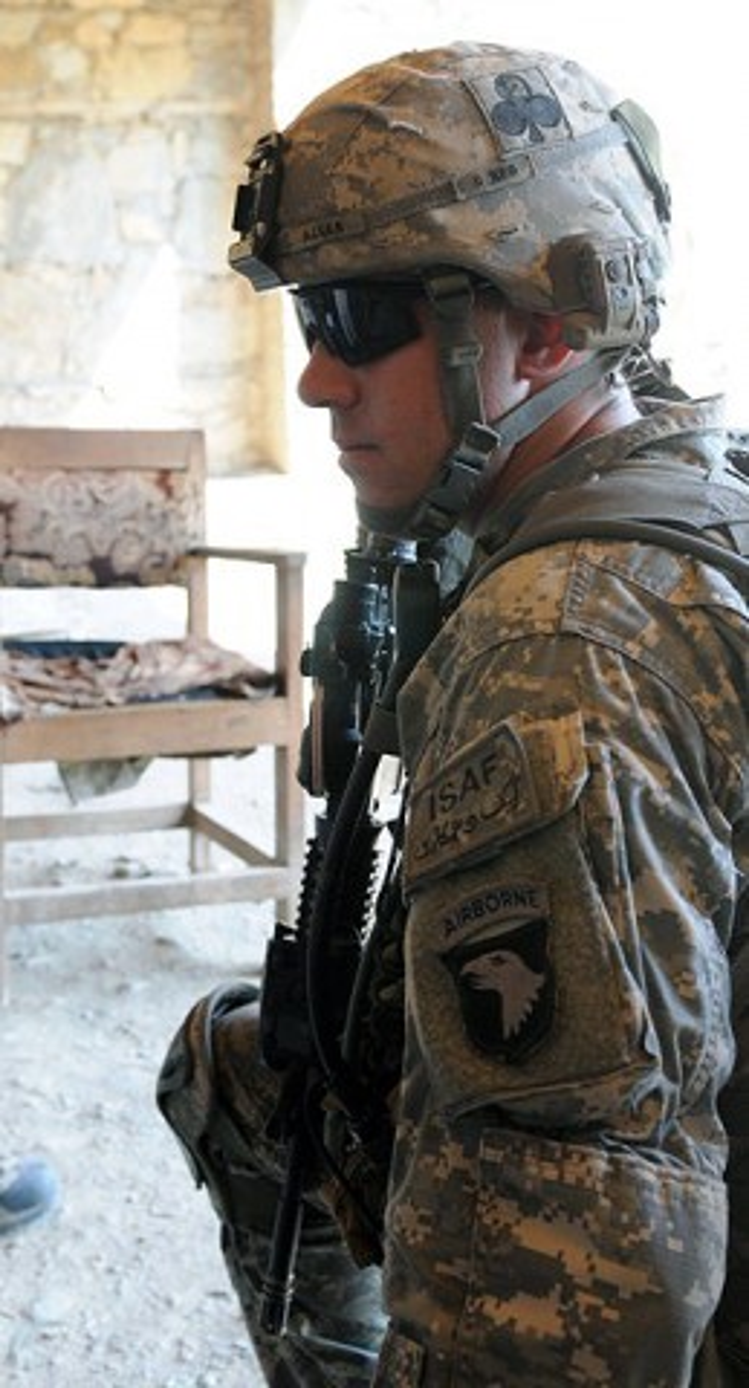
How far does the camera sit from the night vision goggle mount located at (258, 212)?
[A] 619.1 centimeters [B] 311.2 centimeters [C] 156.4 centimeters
C
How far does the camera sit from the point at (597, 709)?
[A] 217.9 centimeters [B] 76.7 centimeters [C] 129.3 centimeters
C
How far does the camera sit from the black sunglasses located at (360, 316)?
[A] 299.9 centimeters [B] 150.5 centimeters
B
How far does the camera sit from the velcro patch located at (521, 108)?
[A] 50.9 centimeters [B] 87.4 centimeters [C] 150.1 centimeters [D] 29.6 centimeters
C
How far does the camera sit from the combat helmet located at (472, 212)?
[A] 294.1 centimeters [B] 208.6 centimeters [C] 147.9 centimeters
C
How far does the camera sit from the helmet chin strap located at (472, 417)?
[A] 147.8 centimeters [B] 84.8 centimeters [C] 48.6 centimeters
A
